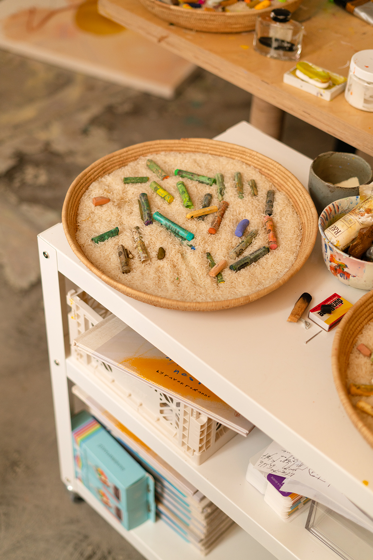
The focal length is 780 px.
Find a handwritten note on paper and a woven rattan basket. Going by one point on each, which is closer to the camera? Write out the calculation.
Handwritten note on paper: at (287, 466), depth ≈ 112.3 cm
Woven rattan basket: at (212, 149), depth ≈ 133.6 cm
Depths: 112.3 < 133.6
Closer to the camera: handwritten note on paper
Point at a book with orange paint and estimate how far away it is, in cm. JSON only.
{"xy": [156, 370], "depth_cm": 118.1}
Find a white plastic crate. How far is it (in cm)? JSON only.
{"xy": [145, 396], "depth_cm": 126.7}
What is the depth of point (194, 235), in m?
1.201
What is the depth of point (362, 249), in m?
1.135
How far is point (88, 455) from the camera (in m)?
1.435
